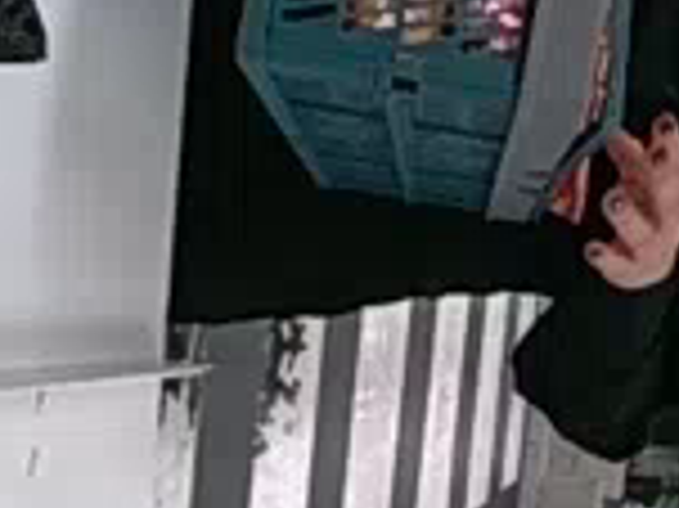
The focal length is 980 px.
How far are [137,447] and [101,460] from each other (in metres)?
0.045

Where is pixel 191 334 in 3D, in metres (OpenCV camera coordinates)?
(-0.333, 0.188, 2.248)

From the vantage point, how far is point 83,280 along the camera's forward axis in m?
0.662

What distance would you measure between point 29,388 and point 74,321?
0.115 metres

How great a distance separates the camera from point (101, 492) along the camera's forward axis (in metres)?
0.662

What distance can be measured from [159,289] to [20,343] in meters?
0.161

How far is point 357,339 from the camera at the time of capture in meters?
3.291

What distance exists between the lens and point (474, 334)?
15.918 ft

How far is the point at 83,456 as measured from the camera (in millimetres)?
643

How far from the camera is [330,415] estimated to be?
10.185ft

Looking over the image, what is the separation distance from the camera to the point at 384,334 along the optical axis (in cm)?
355.2

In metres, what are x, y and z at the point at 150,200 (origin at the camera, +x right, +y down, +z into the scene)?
(-0.137, -0.038, 0.736)

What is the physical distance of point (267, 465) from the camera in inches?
106.35

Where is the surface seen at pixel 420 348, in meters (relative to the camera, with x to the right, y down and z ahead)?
(0.341, 0.395, 4.021)

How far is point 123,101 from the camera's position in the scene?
0.701 meters
